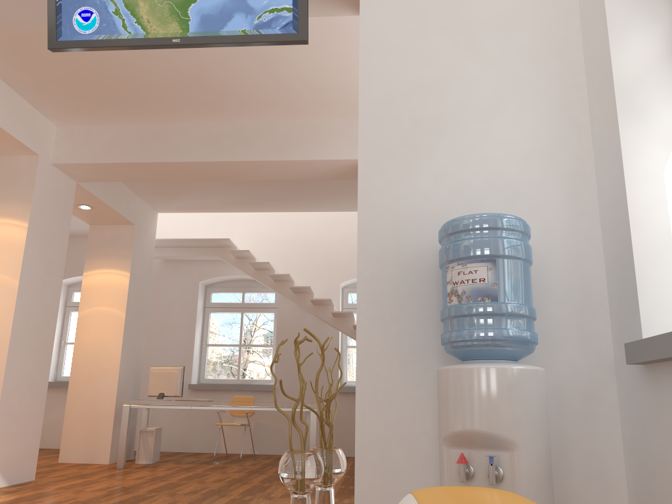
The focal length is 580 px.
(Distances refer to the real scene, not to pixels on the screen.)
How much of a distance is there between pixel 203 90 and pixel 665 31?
368 cm

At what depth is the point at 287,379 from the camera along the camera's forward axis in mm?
8929

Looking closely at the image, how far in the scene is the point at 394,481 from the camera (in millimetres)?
2470

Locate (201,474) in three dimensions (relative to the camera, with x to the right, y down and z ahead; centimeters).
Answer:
(-143, 236, 618)

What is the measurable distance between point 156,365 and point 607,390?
784 cm

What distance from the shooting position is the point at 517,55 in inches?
115

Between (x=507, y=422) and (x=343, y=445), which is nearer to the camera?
(x=507, y=422)

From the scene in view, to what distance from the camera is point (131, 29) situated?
306 centimetres

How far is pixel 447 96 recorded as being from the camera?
2.90 metres

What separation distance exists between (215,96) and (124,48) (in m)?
2.15

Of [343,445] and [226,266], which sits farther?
[226,266]

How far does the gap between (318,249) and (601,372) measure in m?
7.07

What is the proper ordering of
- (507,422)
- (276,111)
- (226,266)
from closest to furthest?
(507,422) → (276,111) → (226,266)

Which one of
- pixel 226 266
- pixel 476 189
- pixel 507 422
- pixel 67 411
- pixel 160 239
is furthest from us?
pixel 226 266

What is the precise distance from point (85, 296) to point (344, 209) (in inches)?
142

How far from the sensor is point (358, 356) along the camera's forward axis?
261 centimetres

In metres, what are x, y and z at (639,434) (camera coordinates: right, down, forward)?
(1.19, 0.71, 2.27)

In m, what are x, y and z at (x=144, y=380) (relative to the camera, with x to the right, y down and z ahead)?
(-3.00, 2.02, 9.10)

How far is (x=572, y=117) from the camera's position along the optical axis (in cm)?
282

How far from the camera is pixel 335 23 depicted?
13.7 feet

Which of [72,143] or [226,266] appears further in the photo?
[226,266]

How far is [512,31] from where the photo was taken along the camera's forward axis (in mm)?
2968

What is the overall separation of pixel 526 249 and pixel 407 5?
154 cm
